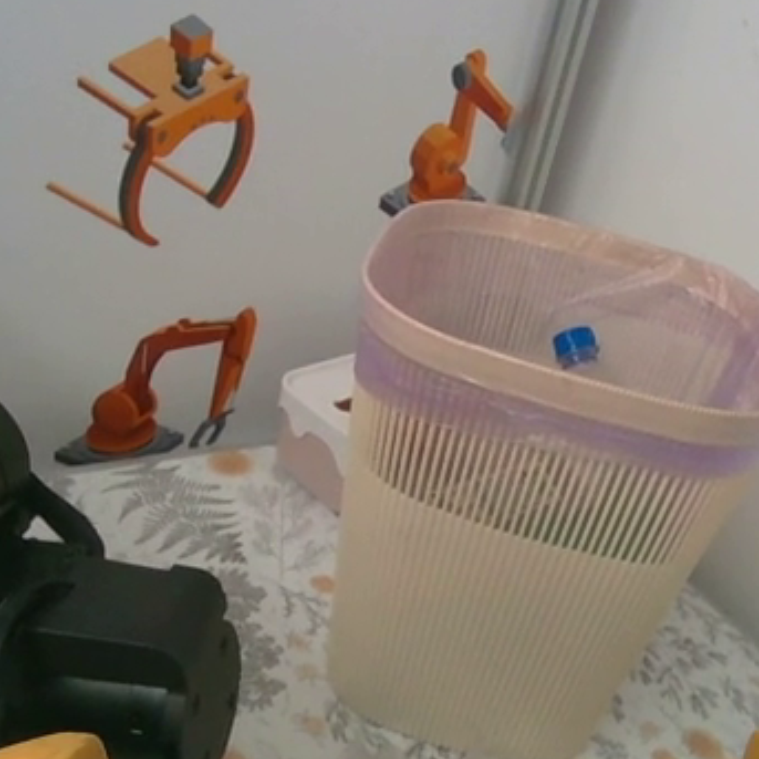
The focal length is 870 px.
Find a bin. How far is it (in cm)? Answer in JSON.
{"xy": [529, 572], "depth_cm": 49.7}
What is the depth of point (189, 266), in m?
0.784
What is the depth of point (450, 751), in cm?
59.0
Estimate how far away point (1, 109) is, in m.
0.636
